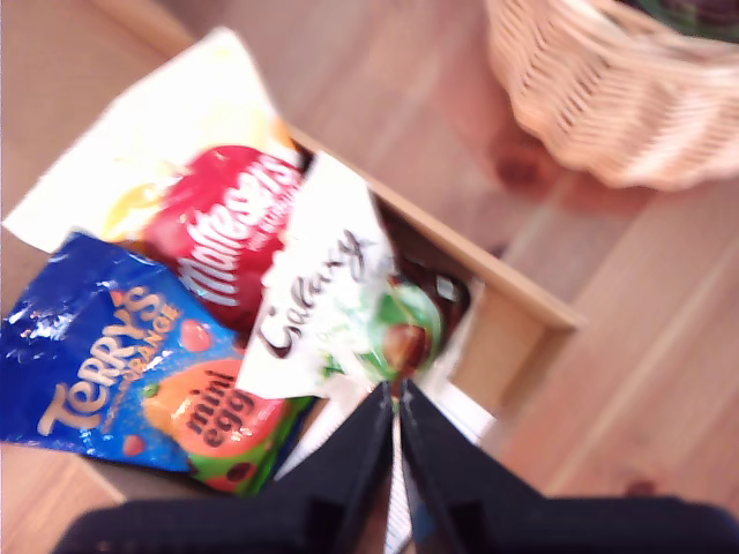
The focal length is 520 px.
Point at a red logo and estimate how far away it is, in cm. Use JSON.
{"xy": [225, 231], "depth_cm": 25.5}
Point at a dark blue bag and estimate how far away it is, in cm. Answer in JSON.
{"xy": [128, 369], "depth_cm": 26.1}
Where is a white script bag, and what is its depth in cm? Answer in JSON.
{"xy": [336, 300], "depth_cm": 24.7}
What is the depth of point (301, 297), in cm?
24.6
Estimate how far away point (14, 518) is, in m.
0.346
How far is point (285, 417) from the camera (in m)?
0.294
